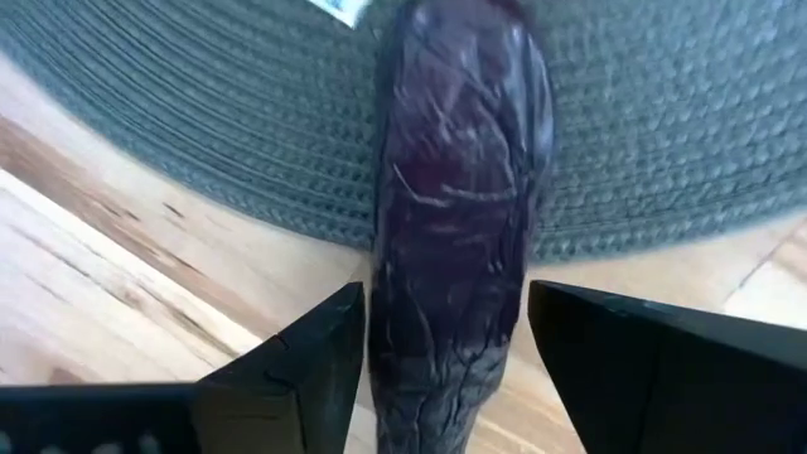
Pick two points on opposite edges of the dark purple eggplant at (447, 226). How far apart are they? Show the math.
Physical size: about 3.4 cm
Endpoints: (376, 223), (531, 230)
Size in the image = sqrt((531 - 376)^2 + (230 - 223)^2) = 155 px
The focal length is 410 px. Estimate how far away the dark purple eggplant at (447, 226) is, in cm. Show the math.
Distance from the camera = focal length * physical size / size in the image = 410 * 3.4 / 155 = 9.0 cm
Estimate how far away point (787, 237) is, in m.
0.105
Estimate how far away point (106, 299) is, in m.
0.137
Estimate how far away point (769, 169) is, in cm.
10.1
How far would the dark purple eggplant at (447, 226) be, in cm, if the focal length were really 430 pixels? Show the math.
Distance from the camera = focal length * physical size / size in the image = 430 * 3.4 / 155 = 9.4 cm
